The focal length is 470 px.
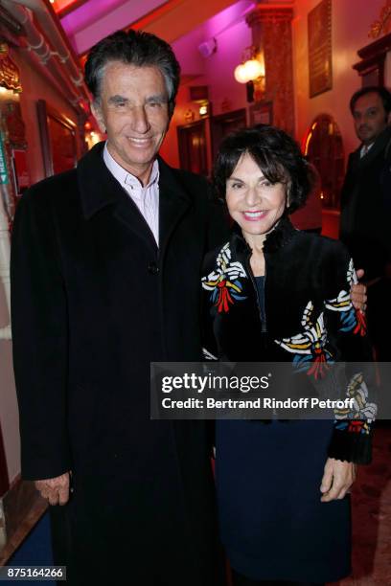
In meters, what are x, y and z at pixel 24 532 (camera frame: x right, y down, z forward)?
(-0.89, 1.25, 2.43)

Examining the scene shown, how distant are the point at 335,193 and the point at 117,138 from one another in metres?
4.70

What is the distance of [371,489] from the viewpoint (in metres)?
2.55

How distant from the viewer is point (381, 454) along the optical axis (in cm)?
287

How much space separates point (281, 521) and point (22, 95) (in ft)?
10.1

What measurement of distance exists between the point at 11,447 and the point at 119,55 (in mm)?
2090

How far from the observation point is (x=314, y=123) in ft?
21.1

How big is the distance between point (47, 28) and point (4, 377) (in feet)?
7.41

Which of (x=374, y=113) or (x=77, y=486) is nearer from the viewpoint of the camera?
(x=77, y=486)

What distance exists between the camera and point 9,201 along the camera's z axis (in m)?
2.59

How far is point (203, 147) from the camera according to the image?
10.8 m

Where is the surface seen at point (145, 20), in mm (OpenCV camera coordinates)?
(-710, -3849, 6574)

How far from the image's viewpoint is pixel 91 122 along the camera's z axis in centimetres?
779

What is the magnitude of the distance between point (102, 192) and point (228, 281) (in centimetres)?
47

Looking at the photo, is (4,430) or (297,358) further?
(4,430)

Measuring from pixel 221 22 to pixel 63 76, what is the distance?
6.38m

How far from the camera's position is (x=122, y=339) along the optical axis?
139 cm

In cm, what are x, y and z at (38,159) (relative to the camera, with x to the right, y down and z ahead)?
(-119, -101, 353)

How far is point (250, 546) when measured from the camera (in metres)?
1.42

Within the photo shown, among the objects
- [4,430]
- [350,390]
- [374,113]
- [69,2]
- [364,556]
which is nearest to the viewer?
[350,390]

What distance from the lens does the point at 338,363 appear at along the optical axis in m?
1.38

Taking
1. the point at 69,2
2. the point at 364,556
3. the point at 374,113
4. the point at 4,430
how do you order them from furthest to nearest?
the point at 69,2 > the point at 374,113 > the point at 4,430 > the point at 364,556

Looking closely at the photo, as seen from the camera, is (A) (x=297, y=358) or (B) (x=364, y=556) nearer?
(A) (x=297, y=358)
